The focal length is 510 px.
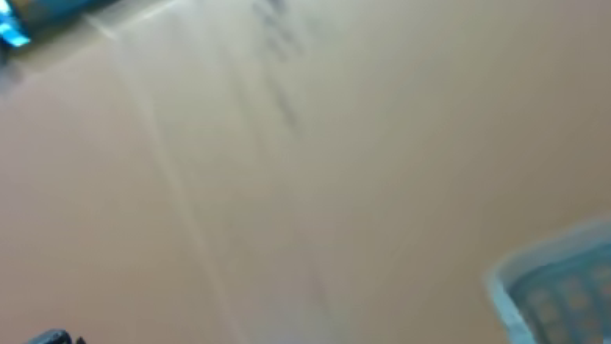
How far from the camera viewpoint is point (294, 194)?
692mm

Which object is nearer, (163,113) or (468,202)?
(468,202)

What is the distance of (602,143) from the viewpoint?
23.59 inches

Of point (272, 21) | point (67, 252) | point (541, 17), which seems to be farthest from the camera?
point (67, 252)

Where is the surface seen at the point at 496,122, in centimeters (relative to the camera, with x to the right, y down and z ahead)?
(24.2, -6.2, 62.5)

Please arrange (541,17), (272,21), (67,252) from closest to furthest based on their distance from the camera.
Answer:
(541,17) < (272,21) < (67,252)

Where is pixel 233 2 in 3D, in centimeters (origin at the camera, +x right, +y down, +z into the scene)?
(-9.3, -22.3, 67.7)

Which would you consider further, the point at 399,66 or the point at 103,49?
the point at 103,49

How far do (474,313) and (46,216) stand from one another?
0.624m

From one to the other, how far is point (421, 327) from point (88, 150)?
52.5 cm

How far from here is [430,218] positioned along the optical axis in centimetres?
65.5

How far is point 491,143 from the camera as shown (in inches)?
24.75

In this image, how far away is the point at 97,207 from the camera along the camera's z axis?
0.753m

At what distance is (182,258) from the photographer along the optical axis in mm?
740

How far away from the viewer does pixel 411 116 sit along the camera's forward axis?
0.646 meters

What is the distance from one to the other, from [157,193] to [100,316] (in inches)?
8.44

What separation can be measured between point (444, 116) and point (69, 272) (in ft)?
1.925

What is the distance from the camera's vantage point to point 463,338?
662 mm

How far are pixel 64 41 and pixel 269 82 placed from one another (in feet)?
0.970

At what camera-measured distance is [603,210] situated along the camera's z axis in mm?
606

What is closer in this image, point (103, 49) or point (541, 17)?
point (541, 17)

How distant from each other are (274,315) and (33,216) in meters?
0.382

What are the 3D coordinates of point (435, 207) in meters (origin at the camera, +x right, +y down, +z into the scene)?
(0.171, 0.046, 0.653)
